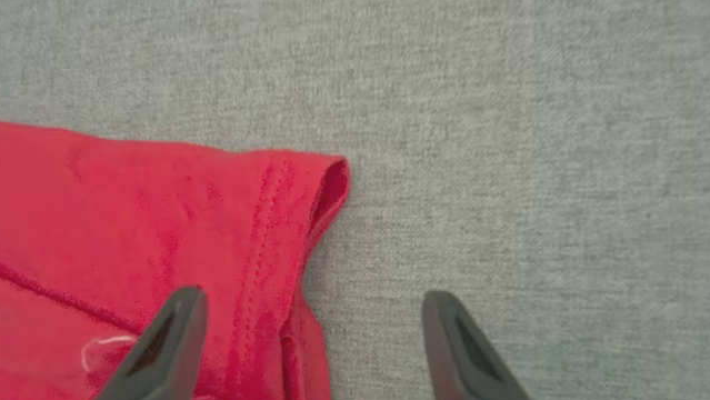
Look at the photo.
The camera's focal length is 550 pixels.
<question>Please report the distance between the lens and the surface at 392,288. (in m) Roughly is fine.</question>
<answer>0.15 meters</answer>
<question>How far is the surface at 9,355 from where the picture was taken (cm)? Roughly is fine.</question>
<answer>16 centimeters</answer>
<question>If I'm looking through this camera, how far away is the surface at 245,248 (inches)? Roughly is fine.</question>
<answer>6 inches</answer>
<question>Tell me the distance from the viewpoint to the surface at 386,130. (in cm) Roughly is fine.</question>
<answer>15 centimeters</answer>
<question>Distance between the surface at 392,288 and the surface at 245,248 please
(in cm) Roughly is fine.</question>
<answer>4 centimeters</answer>
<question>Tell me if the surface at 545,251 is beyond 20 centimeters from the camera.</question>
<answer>no</answer>
